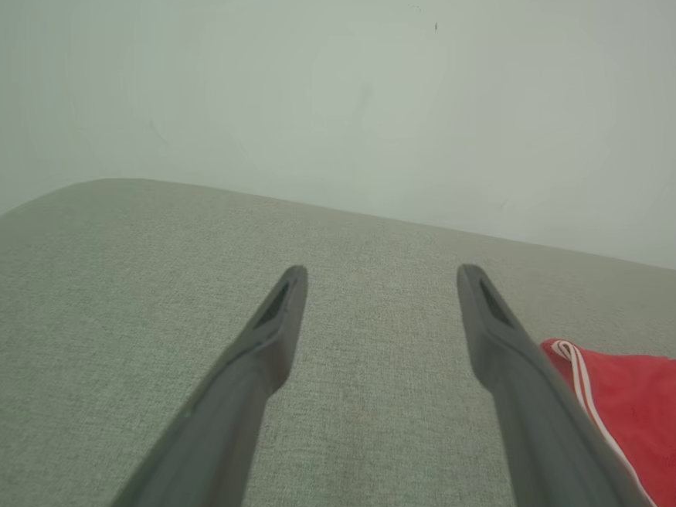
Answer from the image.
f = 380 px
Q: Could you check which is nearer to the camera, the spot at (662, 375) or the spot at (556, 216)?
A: the spot at (662, 375)
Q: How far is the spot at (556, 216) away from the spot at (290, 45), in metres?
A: 0.515 m
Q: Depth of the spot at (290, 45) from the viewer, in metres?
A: 0.546 m
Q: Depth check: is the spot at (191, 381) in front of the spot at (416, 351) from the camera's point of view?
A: yes
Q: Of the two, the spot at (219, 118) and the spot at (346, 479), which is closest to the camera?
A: the spot at (346, 479)
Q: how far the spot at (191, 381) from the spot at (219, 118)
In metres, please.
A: 0.480 m
